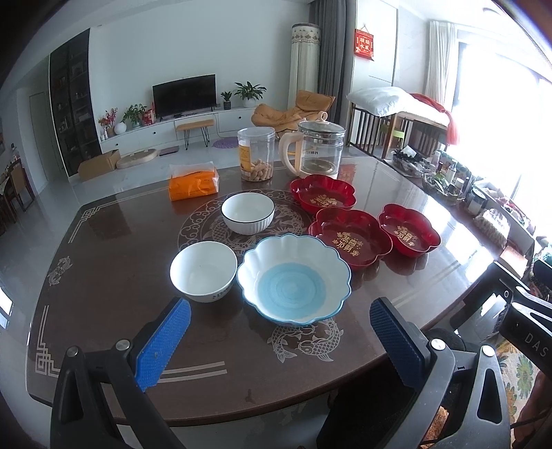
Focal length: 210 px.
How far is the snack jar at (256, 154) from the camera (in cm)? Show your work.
True size ≈ 10.7 cm
Endpoints: (238, 154), (274, 154)
Size in pixels = 274 − 238 = 36 px
Distance from the camera = focal length × true size / size in pixels = 210 × 10.7 / 36 = 62.4 cm
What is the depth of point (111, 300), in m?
0.31
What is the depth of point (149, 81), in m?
1.86
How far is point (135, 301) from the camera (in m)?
0.32
